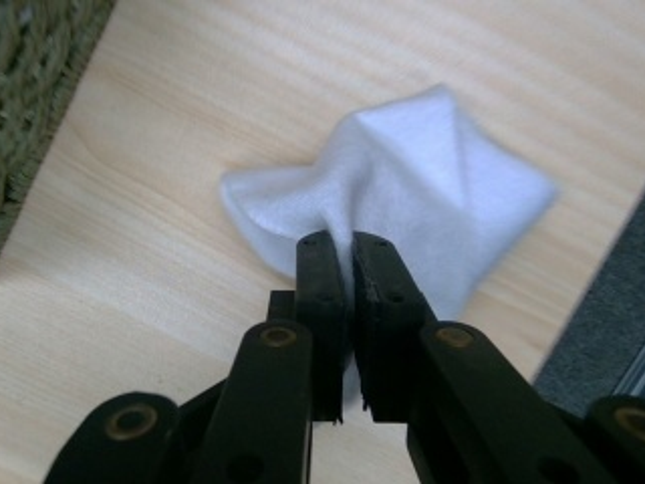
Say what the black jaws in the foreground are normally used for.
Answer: gripping and holding objects
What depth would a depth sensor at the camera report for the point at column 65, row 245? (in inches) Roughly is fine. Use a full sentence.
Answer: The photo places the point at column 65, row 245 at a depth of 6 in.
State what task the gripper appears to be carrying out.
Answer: The gripper seems to be grasping a piece of fabric on a wooden surface, perhaps to pick it up or fold it.
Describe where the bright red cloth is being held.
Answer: The cloth is white or pale bluish, not red, and it is pinched between the gripper's black jaws.
